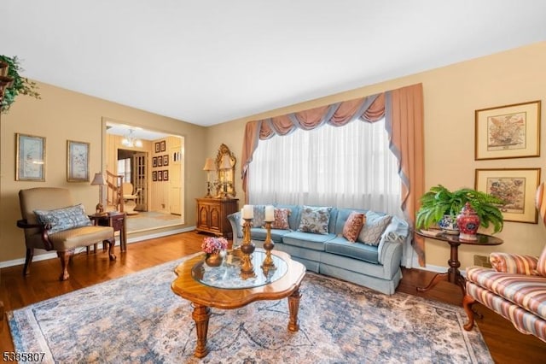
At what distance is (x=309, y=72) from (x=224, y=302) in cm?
288

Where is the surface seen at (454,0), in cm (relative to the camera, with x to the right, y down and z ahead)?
(148, -148, 183)

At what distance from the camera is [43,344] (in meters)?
1.63

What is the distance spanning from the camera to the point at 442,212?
2.30 meters

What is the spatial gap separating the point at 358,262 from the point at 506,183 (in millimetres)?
1871

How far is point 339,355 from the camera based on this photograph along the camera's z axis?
60.6 inches

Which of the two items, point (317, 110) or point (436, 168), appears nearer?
point (436, 168)

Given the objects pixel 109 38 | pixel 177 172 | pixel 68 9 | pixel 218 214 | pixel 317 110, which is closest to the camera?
pixel 68 9

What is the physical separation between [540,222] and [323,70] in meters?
2.94

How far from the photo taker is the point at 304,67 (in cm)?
292

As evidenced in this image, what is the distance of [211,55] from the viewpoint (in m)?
2.62

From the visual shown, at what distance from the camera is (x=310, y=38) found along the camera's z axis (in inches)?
91.0

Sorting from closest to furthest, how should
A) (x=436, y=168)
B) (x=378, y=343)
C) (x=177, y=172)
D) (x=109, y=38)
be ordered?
1. (x=378, y=343)
2. (x=109, y=38)
3. (x=436, y=168)
4. (x=177, y=172)

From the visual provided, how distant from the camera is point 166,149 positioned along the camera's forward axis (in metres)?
7.79

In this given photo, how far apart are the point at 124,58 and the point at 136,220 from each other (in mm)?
4906

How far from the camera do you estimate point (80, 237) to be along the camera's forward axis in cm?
287

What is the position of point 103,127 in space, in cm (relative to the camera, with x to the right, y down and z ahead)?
(-305, -97, 403)

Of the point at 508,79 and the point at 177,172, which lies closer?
the point at 508,79

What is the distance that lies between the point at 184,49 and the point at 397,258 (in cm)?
332

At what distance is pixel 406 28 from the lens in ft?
7.08

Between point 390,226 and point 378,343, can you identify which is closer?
point 378,343

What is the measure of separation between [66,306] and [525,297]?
3667 mm

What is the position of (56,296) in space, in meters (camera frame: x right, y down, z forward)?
(-2.24, 1.18, 2.31)
